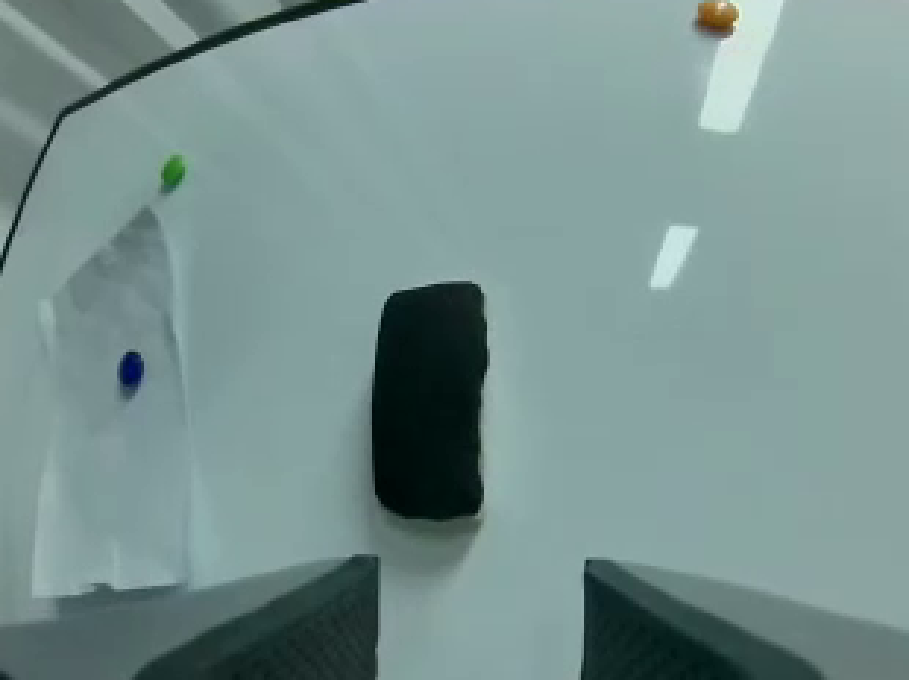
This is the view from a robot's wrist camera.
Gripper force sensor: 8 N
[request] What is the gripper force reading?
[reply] 8 N
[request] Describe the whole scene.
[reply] A glossy white surface with a dark edge fills most of the view, with bright light reflections on the right. A dark block-shaped object is near the middle, and a white sheet with a small blue object on it is at the left. Small green and orange objects are higher up, and two dark gripper fingers show at the bottom.
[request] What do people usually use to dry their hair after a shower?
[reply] A towel or hair dryer
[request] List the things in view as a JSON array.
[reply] ["black block-shaped object", "white paper or tissue", "small green object", "small blue object", "small orange object", "glossy white surface", "gripper fingers"]
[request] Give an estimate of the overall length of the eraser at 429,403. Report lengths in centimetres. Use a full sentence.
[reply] The length of the eraser at 429,403 is about 11.3 cm.
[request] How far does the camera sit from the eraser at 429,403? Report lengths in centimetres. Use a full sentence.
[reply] The camera sees the eraser at 429,403 at a depth of 20.2 cm.
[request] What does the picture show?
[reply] A gripper faces a glossy white surface, like a whiteboard, with a black block-shaped object, a piece of white paper or tissue and a few small coloured objects on it.
